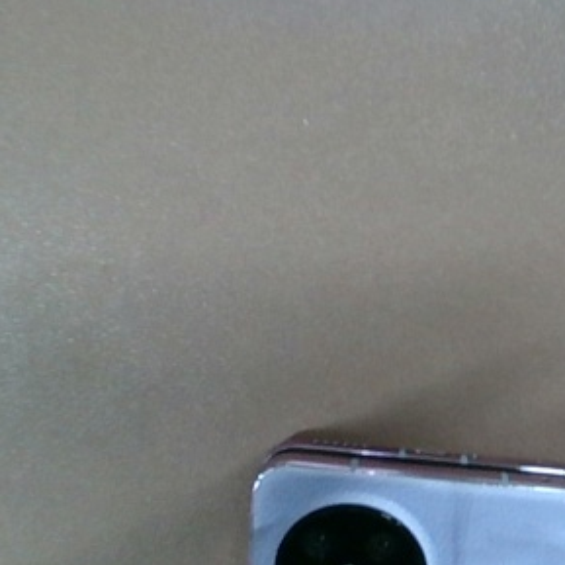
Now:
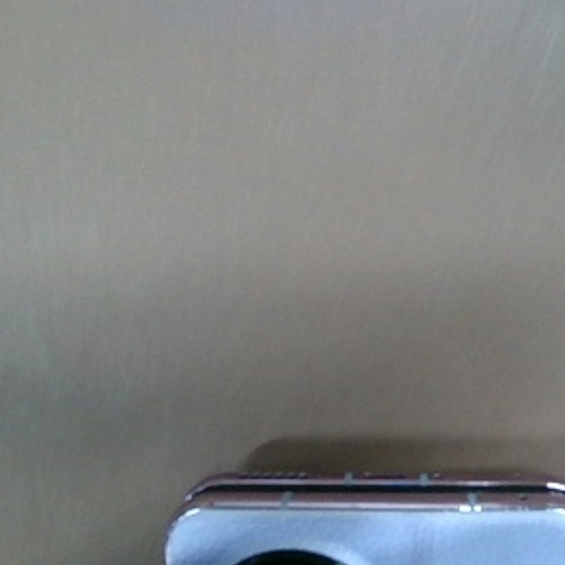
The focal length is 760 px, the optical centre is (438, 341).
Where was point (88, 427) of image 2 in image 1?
[178, 321]
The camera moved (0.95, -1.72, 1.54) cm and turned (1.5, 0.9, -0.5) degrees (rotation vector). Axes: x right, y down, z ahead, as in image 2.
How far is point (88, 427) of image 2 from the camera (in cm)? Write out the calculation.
Match in image 1: (178, 321)
Lens distortion: small
With the camera's turn undone = (178, 321) rotated by (-1.5, -0.9, 0.5) degrees = (165, 339)
Disparity in y = 339 − 427 = -88 px
Pixels from centre = 339 − 341 = -2 px
Depth = (focal length × move down − pixels from centre × move ahead) / disparity = (760 × (-1.72) − (-2) × 1.54) / (-88) = (-1307.2 − (-3.08)) / (-88) = -1304.12 / (-88) = 14.8 cm
